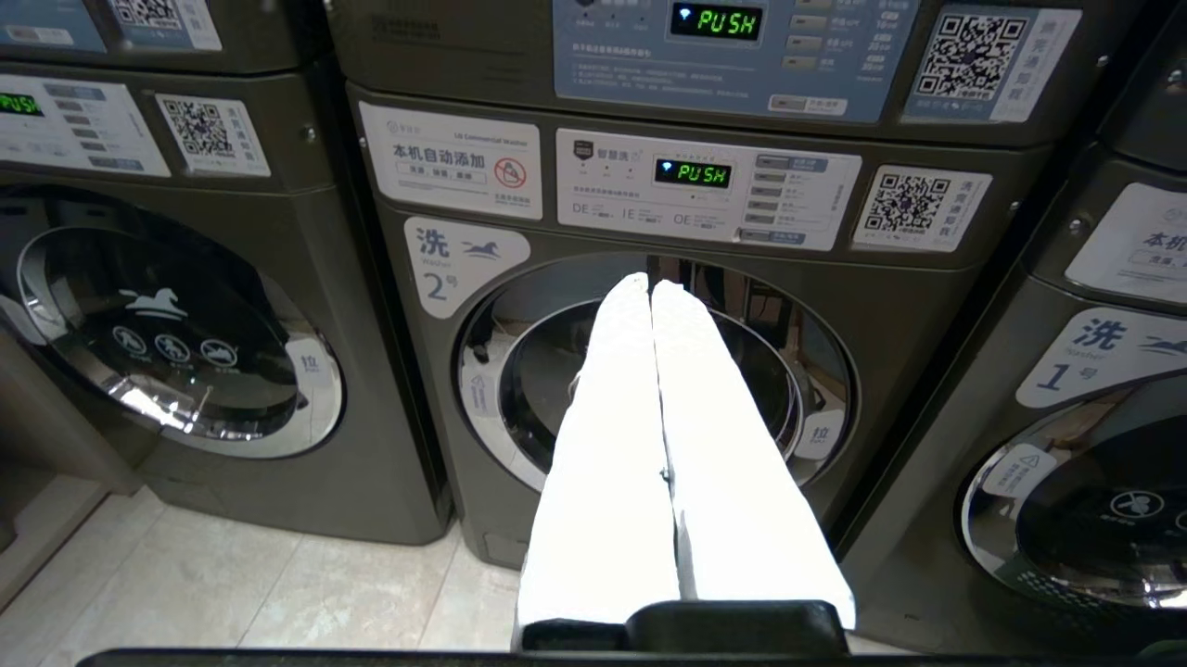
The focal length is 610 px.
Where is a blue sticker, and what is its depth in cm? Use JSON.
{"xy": [781, 58], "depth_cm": 49.1}
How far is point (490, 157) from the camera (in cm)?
60.0
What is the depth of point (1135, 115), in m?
0.50
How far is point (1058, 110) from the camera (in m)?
0.51
